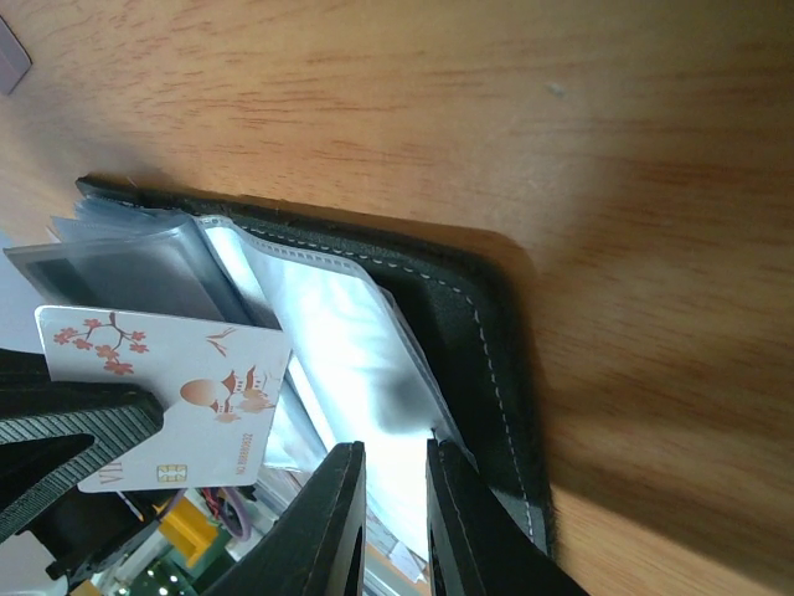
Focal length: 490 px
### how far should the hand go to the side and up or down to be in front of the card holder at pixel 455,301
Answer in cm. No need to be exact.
1 centimetre right, then 4 centimetres up

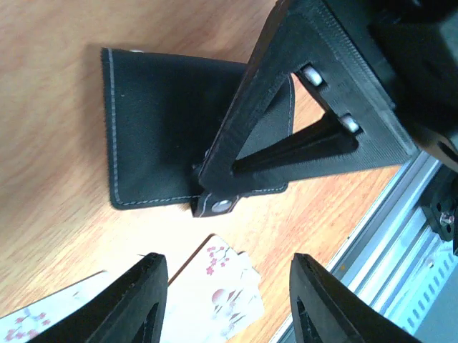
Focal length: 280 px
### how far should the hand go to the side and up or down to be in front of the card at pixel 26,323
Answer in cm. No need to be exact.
10 centimetres left, then 6 centimetres down

